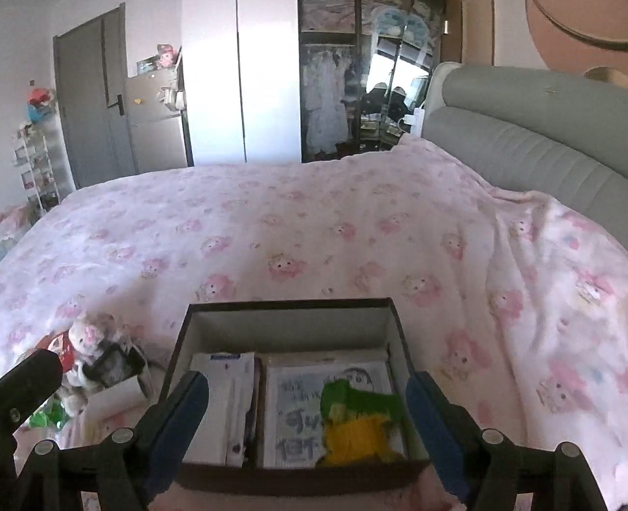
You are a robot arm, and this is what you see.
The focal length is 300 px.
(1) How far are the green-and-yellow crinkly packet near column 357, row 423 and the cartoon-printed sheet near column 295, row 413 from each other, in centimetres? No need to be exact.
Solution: Approximately 8 cm.
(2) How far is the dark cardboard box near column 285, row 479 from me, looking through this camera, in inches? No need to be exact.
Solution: Approximately 9 in.
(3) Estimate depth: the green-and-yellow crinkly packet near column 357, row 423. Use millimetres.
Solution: Approximately 309 mm.
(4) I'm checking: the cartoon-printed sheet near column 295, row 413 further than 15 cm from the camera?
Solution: Yes.
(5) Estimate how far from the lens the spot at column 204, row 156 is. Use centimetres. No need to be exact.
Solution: Approximately 197 cm.
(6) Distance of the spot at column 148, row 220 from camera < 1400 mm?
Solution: Yes.
